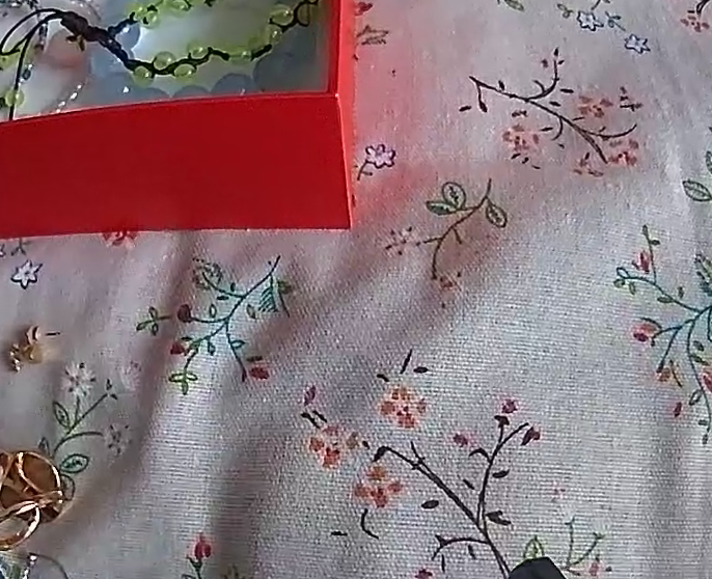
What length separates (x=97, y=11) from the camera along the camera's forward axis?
6.77 inches

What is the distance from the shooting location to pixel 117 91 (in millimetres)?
156

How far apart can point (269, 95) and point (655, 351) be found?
0.113 meters

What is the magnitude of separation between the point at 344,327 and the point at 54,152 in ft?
0.279

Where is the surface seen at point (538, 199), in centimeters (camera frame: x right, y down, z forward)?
(5.0, -2.5, 17.0)

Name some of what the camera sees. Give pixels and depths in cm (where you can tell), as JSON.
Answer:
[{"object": "gold rings", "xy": [20, 497]}, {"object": "red box", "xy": [114, 166], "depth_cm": 15.0}, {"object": "floral cloth", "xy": [592, 311], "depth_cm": 15.9}]

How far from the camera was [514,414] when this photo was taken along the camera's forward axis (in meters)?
0.151

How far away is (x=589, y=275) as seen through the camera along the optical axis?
0.161m

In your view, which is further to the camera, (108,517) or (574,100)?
(574,100)

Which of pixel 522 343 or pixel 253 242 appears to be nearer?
pixel 522 343

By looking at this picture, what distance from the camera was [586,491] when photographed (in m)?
0.144

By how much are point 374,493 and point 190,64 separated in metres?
0.115

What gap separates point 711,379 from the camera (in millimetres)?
151

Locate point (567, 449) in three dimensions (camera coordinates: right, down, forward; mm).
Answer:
(52, 37, 147)

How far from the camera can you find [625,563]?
0.137m

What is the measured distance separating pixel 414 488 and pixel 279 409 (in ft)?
0.127

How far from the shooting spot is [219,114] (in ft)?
0.437

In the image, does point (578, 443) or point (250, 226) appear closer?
point (578, 443)
